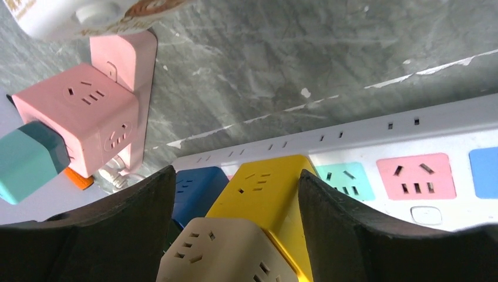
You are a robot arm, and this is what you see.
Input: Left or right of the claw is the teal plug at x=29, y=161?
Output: Left for the teal plug at x=29, y=161.
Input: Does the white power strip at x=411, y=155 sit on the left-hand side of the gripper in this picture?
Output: No.
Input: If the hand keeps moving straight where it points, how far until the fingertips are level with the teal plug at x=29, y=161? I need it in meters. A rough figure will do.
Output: Approx. 0.01 meters.
